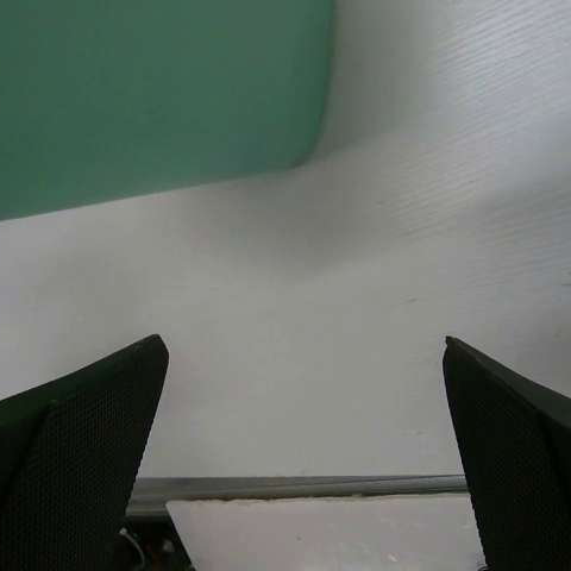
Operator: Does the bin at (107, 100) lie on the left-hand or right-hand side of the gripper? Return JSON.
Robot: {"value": "left"}
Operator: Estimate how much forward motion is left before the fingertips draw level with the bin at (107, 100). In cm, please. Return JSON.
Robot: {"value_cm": 8.3}
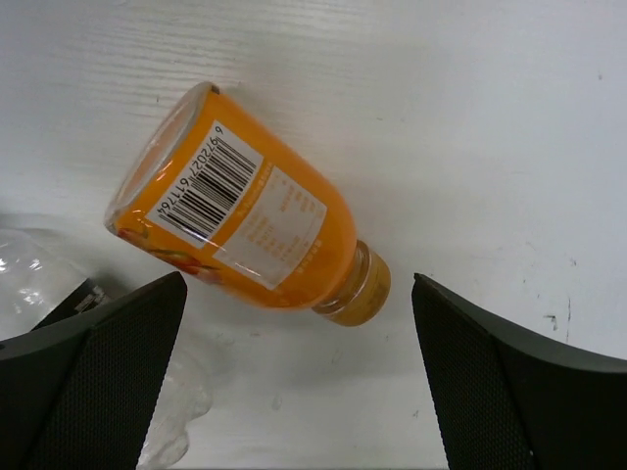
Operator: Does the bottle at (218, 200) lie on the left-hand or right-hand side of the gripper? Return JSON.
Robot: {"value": "left"}
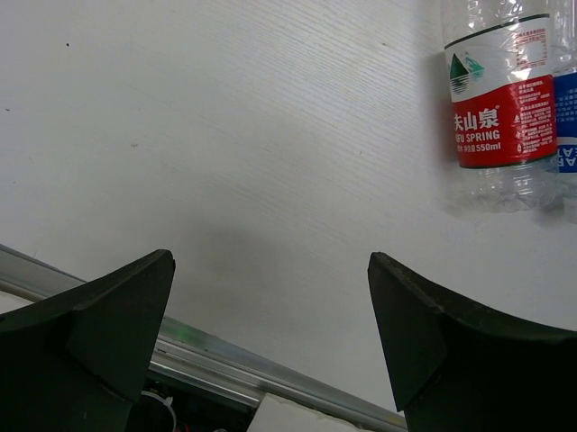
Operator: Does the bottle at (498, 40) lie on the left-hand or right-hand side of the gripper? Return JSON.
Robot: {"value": "right"}
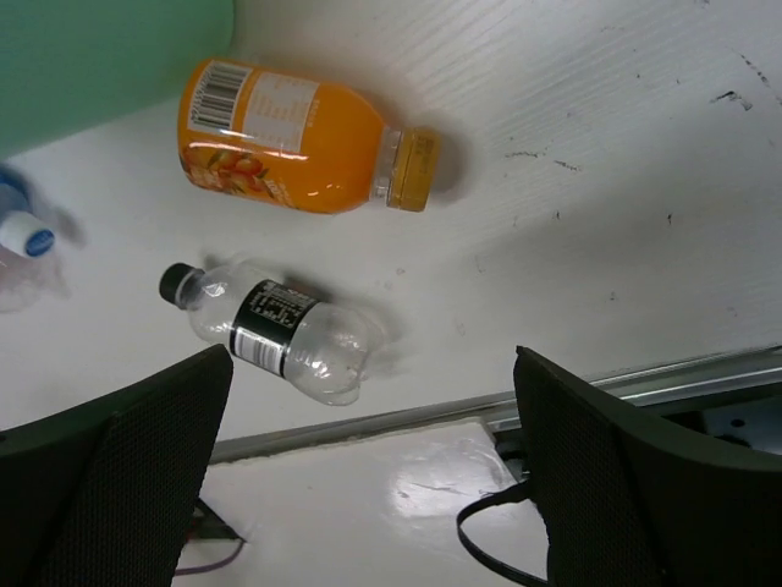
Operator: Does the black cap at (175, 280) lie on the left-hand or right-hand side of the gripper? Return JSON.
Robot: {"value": "left"}
